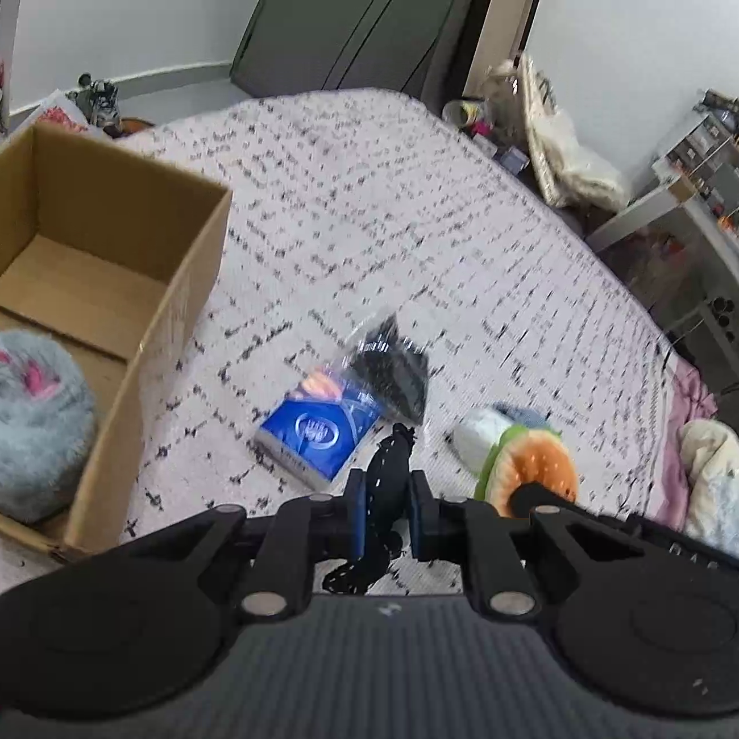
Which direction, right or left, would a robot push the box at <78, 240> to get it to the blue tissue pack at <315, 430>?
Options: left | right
right

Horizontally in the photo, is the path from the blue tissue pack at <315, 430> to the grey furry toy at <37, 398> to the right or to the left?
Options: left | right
left

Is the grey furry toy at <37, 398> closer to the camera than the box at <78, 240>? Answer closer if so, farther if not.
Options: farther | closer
closer

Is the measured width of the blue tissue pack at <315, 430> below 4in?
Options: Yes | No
Yes

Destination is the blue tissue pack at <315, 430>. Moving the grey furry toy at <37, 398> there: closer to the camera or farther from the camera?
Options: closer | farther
farther

